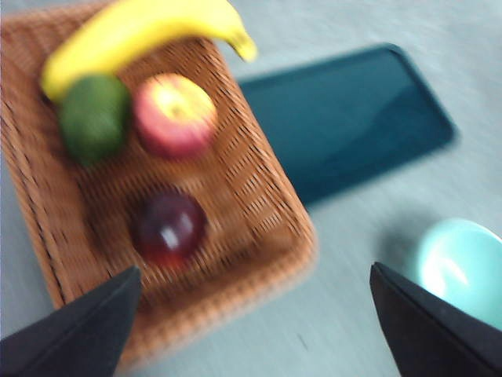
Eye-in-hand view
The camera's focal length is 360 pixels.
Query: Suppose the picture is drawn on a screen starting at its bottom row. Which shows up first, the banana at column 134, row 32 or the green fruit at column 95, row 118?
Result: the green fruit
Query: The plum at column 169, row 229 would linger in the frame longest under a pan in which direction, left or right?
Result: left
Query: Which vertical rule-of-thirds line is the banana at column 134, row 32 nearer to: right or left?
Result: left
